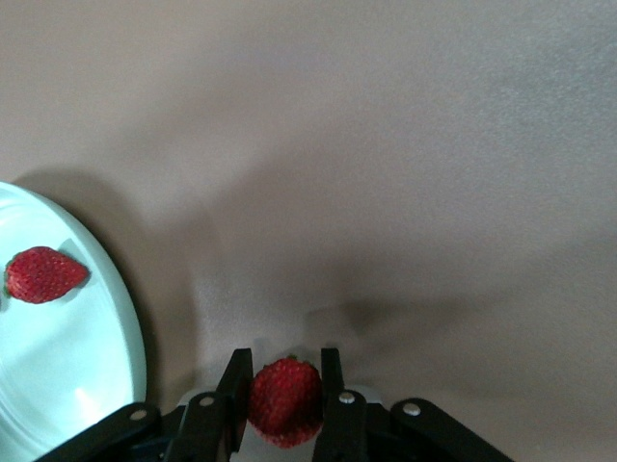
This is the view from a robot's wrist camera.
**Question:** So how far away from us is the surface at x=431, y=143 in this picture?
**Answer:** roughly 14.3 cm

**Question:** what is distance of the surface at x=48, y=89 to the camera
**Answer:** roughly 21.0 cm

**Question:** What's the depth to the surface at x=354, y=191?
**Answer:** roughly 15.6 cm

**Question:** So is the surface at x=63, y=317 further from the camera than 10 cm, would you say?
**Answer:** yep

**Question:** Depth ordering question: the surface at x=400, y=41 in front of the surface at x=22, y=15 relative to the camera?
**Answer:** yep

